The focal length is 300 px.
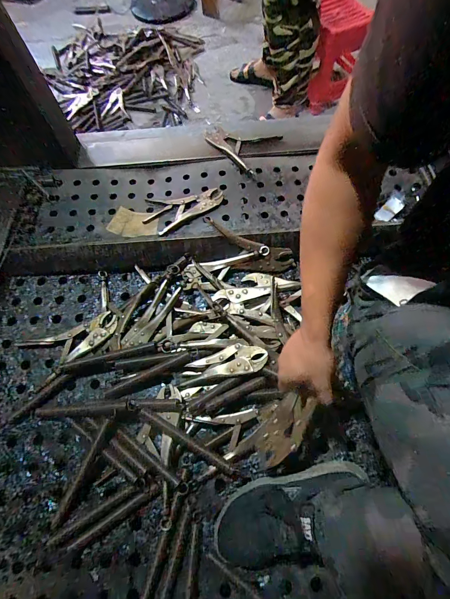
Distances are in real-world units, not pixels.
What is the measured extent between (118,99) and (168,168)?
0.827 meters

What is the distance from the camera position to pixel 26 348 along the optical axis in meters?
0.662

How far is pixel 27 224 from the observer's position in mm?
766

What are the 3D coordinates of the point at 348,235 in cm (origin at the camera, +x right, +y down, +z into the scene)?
(15.1, -7.9, 37.3)

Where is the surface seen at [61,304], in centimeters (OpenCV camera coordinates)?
(-38.4, 1.2, 71.4)

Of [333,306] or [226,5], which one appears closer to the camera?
[333,306]

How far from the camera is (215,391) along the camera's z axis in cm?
58.6

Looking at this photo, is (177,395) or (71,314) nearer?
(177,395)

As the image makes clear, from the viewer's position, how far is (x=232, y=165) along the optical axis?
33.63 inches

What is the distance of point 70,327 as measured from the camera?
691 mm

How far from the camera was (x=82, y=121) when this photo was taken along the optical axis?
4.432 feet

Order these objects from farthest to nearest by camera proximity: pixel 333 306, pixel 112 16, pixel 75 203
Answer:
pixel 112 16 > pixel 75 203 > pixel 333 306

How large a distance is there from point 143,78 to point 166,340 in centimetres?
141.5

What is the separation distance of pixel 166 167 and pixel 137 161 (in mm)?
87

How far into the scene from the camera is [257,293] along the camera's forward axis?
0.646 metres

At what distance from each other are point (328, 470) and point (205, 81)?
5.435ft

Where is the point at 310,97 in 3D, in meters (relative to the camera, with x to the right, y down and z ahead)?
(0.361, -0.857, 1.288)

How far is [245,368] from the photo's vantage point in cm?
58.7

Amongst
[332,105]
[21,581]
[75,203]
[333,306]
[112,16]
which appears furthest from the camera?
[112,16]

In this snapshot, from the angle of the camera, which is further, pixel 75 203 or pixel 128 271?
pixel 75 203

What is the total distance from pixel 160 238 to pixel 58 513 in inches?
22.98

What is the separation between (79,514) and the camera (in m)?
0.543

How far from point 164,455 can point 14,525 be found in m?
0.298
